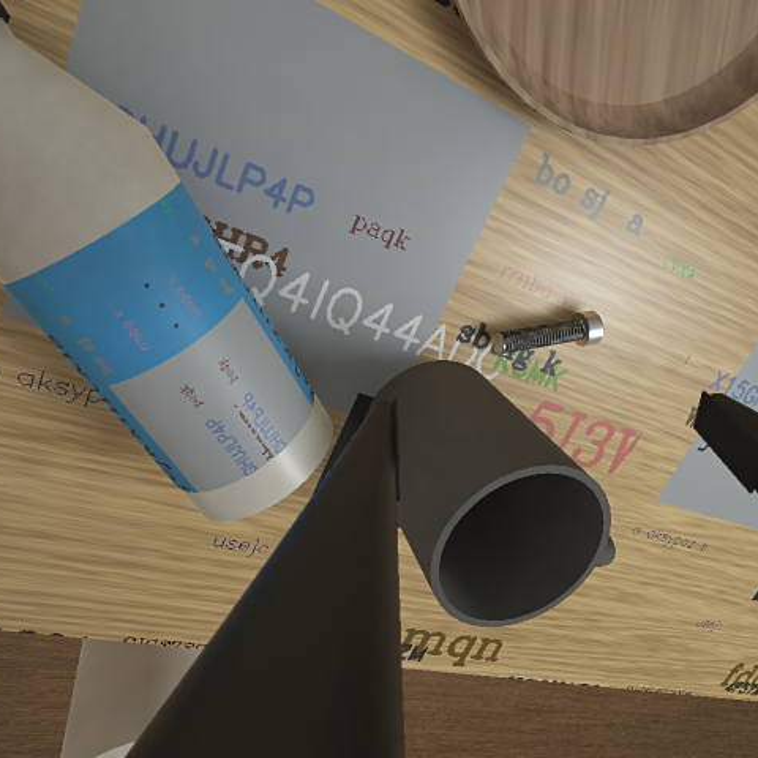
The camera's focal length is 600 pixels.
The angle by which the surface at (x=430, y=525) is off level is 90 degrees.
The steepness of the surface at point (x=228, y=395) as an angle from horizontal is 18 degrees.
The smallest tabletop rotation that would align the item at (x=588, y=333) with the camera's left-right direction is 3 degrees.
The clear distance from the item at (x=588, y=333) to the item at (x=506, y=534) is 1.2 cm.
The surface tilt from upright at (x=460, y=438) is 0 degrees.
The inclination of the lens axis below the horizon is 61 degrees.
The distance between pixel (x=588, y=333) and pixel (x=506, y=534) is 9.5 cm.
